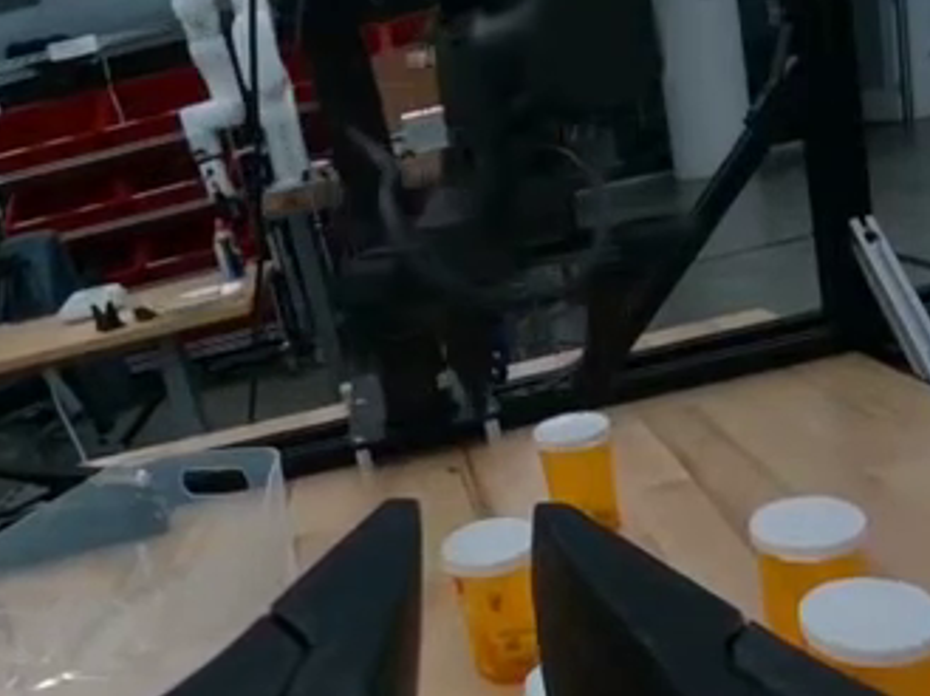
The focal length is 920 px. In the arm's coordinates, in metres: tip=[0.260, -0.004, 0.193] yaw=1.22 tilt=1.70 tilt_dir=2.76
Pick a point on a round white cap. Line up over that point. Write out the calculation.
Round white cap: at (874, 621)
Where the gripper would land: below the image
Offset right in the image ≈ 0.122 m
Offset up in the image ≈ 0.181 m
Image right, in the arm's axes = (cos(yaw), sin(yaw)) = (cos(1.22), sin(1.22)) = (0.344, 0.939)
Image up, in the arm's axes = (-sin(yaw), cos(yaw)) = (-0.939, 0.344)
Move = offset right * image right + offset up * image up = 0.122 * (0.344, 0.939) + 0.181 * (-0.939, 0.344) = (-0.128, 0.177) m
Target = tip + move = (0.260, -0.004) + (-0.128, 0.177) = (0.132, 0.173) m
Distance to move = sqrt((-0.128)^2 + 0.177^2) = 0.218 m
Lined up before the move (within 0.02 m)? 0.218 >= 0.02, so no
